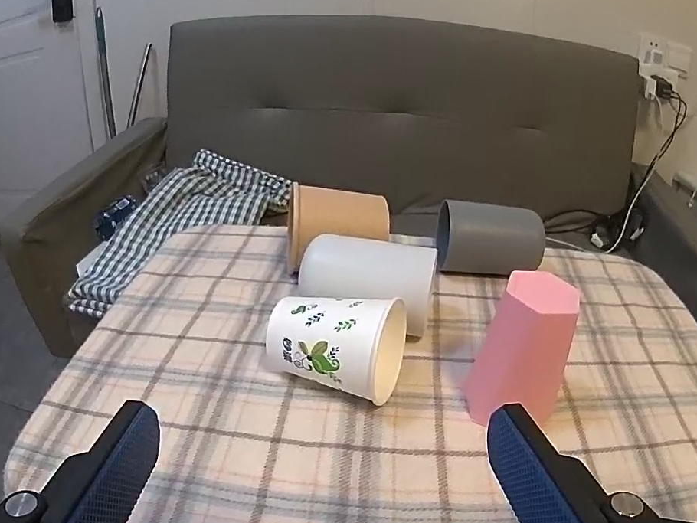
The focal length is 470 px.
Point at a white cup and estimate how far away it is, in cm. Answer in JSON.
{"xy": [367, 277], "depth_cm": 34.7}
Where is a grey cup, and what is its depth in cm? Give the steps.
Position in the image: (491, 236)
Edge pixels: (485, 276), (494, 205)
Size in the image = √((494 - 485)² + (276 - 205)²) = 72 px
Physical size ≈ 7.0 cm
Depth = focal length · physical size / size in the image = 470 · 7.0 / 72 = 45.7 cm
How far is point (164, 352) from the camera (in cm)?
35.4
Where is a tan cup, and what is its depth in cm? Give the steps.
Position in the image: (338, 215)
Edge pixels: (289, 227), (390, 227)
Size in the image = 390 - 289 = 101 px
Physical size ≈ 9.1 cm
Depth = focal length · physical size / size in the image = 470 · 9.1 / 101 = 42.3 cm
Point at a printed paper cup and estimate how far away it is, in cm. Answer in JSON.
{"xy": [335, 347], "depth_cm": 28.9}
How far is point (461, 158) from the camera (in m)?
1.01
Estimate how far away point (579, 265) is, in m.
0.48
